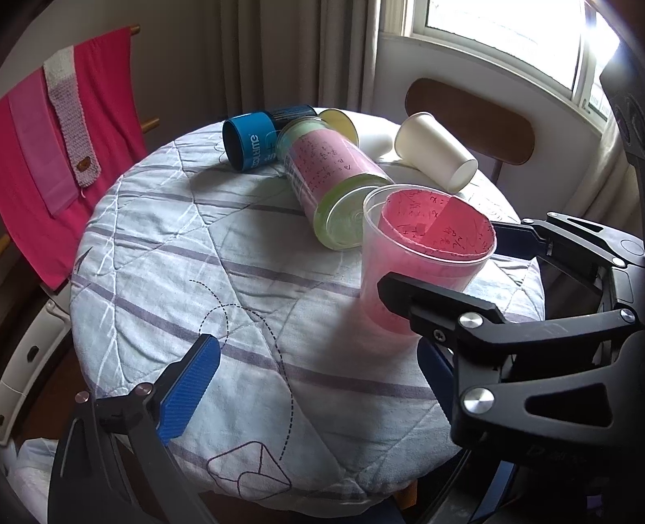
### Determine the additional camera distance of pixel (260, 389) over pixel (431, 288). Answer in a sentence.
That's about 3.6 cm.

